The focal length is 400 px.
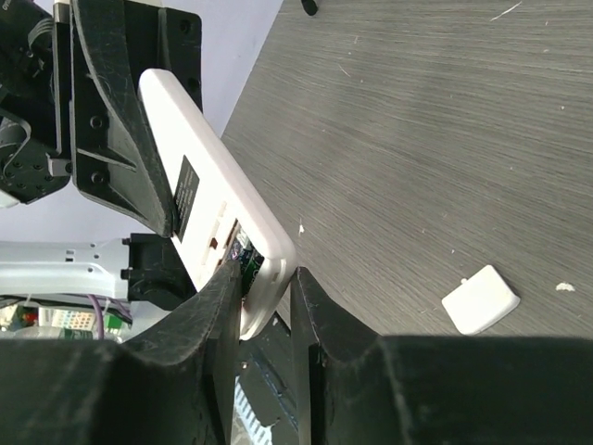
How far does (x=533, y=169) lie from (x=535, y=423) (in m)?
0.322

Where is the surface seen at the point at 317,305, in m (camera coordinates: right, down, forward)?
(0.005, 0.020, 0.098)

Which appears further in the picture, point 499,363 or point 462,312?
point 462,312

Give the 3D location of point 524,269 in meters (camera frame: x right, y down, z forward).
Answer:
(0.163, 0.033, 0.293)

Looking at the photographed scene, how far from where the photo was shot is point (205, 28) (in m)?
0.692

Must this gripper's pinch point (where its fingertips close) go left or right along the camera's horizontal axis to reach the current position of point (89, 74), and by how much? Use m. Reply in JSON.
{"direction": "left", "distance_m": 0.092}

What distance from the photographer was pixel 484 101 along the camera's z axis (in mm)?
350

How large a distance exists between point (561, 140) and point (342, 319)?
0.286m

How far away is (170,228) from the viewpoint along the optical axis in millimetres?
173

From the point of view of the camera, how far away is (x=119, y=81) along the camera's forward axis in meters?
0.186

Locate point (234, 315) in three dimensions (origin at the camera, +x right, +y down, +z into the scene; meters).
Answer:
(-0.014, 0.021, 0.090)

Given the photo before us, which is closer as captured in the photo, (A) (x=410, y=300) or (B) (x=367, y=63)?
(A) (x=410, y=300)

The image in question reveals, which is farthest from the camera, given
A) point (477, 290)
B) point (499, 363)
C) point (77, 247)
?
point (77, 247)

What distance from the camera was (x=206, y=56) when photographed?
714 mm

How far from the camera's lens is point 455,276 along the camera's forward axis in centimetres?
33.1

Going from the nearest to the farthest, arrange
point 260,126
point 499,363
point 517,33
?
1. point 499,363
2. point 517,33
3. point 260,126

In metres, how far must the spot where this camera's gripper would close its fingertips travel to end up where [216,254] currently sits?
0.021

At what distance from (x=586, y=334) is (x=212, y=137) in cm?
25.8

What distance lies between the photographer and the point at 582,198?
27.8 centimetres

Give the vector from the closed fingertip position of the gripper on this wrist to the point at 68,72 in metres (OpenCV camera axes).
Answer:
(-0.106, -0.094, 0.049)

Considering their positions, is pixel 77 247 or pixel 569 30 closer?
pixel 569 30

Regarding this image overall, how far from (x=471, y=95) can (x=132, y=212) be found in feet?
1.012

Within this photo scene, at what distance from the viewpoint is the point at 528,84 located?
0.325m

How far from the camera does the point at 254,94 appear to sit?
672mm

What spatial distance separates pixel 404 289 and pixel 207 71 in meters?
0.560

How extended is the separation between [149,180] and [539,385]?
0.167 m

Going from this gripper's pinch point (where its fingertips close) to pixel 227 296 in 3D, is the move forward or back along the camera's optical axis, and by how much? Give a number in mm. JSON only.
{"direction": "back", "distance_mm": 46}
